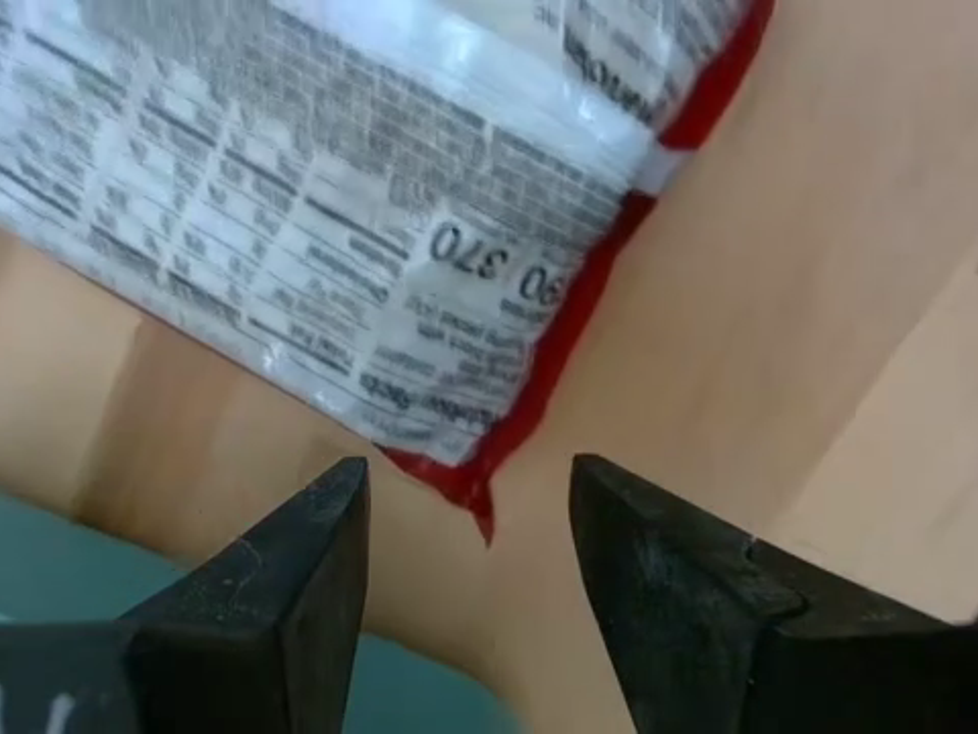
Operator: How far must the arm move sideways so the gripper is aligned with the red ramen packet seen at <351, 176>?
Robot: 1.9 centimetres left
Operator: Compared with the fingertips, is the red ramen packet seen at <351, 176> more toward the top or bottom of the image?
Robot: top
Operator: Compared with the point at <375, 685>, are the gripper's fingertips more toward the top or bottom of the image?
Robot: top
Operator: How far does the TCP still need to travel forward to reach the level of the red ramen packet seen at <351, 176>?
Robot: 0.6 centimetres
